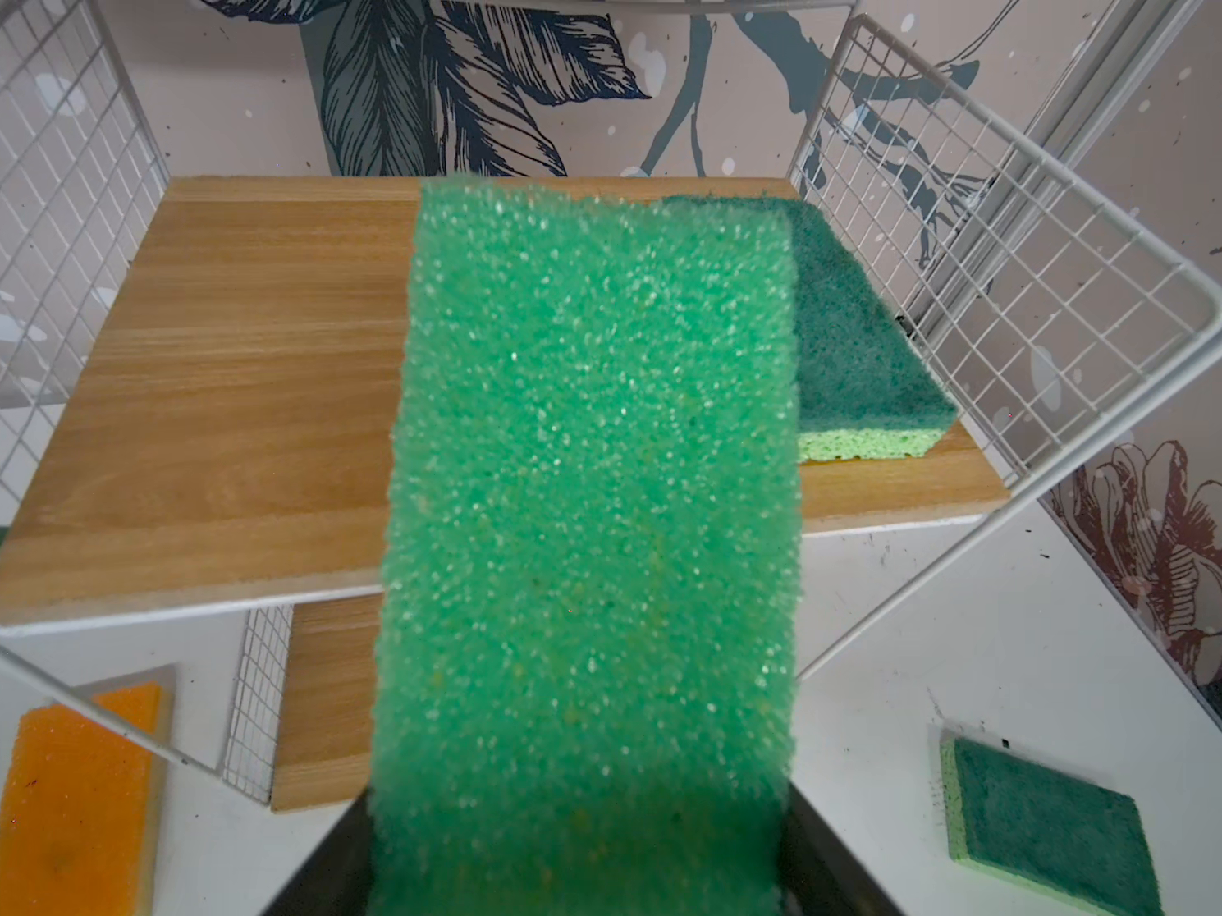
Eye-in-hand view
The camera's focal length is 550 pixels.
1. If this photo were mirrored left-to-right, would the orange sponge at (72, 853) then appear to the right of the green sponge at (1041, 829)?
A: yes
B: no
A
2. Were the wrist camera rolled upside down about its lens axis, would the orange sponge at (72, 853) show up to the right or left of the green sponge at (1041, 829)?
A: left
B: right
B
